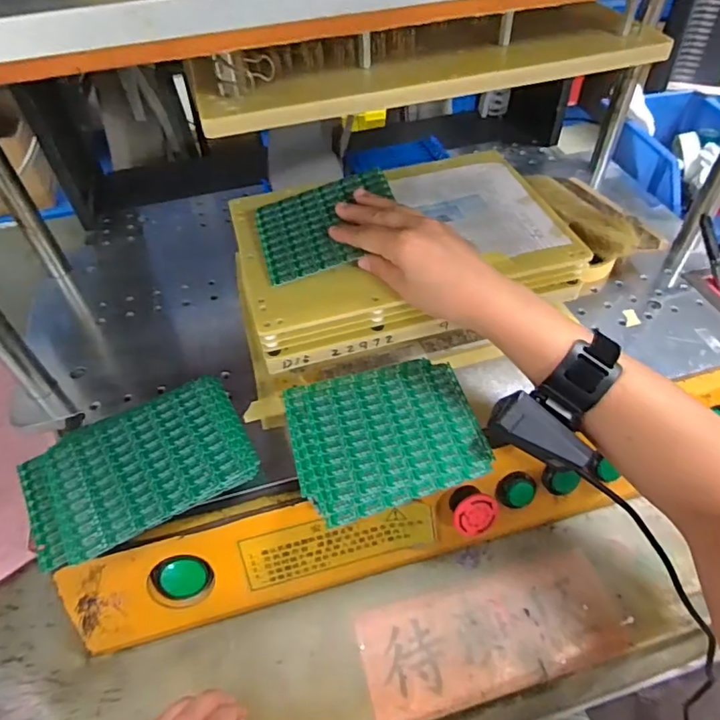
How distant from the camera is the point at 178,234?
65.2 cm

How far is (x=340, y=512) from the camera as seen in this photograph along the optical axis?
1.182ft

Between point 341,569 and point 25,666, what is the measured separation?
25.4cm

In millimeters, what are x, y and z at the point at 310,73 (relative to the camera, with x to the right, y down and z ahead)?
(-31, -181, 330)

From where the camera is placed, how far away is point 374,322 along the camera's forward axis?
44.2 centimetres

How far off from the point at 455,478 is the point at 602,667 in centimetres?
20.1

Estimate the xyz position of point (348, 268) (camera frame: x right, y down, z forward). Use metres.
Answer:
(-0.009, -0.077, 0.439)

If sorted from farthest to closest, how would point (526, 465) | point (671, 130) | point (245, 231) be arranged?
point (671, 130), point (245, 231), point (526, 465)

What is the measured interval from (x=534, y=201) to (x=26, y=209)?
511 millimetres

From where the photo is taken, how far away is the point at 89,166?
674 mm

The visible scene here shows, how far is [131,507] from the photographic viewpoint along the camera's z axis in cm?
36.3

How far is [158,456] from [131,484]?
0.026 meters

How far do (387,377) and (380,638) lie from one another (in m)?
0.209

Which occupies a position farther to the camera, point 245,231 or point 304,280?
point 245,231

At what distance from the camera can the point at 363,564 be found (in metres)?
0.439

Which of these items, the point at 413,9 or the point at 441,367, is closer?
the point at 413,9

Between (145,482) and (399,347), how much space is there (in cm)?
24.9

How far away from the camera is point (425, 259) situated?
14.83 inches

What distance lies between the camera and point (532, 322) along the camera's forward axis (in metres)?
0.363

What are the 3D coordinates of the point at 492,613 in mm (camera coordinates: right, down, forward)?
(107, 206, 424)

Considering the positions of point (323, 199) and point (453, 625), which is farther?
point (323, 199)

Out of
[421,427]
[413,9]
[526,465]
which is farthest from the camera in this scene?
[526,465]

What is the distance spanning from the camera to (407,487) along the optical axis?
370mm
